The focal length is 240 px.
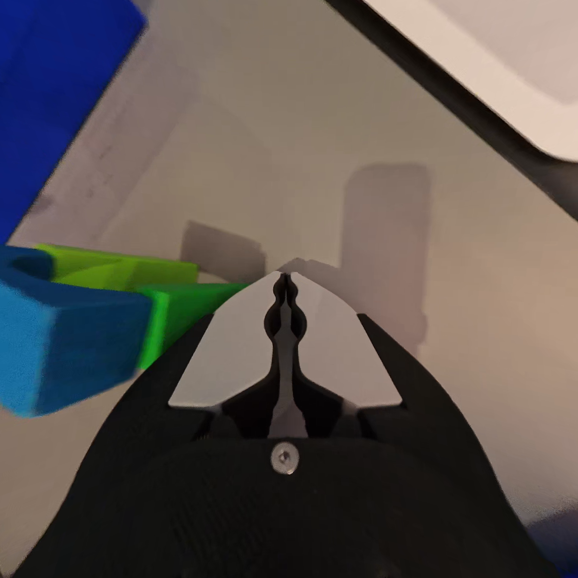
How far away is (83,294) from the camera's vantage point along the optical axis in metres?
0.069

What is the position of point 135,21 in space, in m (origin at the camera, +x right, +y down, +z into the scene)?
(-0.114, -0.200, 0.181)

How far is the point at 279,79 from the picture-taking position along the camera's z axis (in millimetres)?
162

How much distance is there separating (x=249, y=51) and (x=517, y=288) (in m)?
0.225

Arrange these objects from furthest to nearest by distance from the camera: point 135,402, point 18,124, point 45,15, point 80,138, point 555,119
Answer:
point 80,138
point 18,124
point 45,15
point 555,119
point 135,402

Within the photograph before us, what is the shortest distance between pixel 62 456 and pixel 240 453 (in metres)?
0.295

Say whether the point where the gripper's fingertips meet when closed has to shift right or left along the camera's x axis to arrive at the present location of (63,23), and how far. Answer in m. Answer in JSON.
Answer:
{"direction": "left", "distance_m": 0.145}

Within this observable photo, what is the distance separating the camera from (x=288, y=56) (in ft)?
0.524

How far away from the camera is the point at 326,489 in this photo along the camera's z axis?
4.6cm

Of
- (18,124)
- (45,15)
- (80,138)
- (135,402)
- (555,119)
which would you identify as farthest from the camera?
(80,138)

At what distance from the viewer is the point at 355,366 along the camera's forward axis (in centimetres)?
7.5

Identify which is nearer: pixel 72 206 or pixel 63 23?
pixel 63 23

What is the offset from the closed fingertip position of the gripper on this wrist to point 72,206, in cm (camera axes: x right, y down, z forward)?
(-19.1, -6.7, 7.1)

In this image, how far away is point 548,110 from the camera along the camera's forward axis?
0.121 metres

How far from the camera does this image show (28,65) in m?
0.161

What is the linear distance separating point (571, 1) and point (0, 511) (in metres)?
0.590

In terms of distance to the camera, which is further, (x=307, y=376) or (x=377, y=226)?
(x=377, y=226)

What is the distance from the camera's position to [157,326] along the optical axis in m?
0.085

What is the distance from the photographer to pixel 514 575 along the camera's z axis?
3.7 cm

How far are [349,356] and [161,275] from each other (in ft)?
0.400

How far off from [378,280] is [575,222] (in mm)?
98

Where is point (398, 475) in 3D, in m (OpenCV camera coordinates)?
(0.021, 0.037, 0.048)

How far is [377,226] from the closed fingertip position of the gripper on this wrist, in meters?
0.064

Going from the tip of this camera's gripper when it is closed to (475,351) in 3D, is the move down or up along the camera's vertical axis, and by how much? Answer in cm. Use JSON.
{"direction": "down", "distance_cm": 4.2}

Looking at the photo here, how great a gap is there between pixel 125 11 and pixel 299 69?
136mm

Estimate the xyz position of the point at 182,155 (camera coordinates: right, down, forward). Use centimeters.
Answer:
(-8.1, -10.2, 18.4)

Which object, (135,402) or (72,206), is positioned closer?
(135,402)
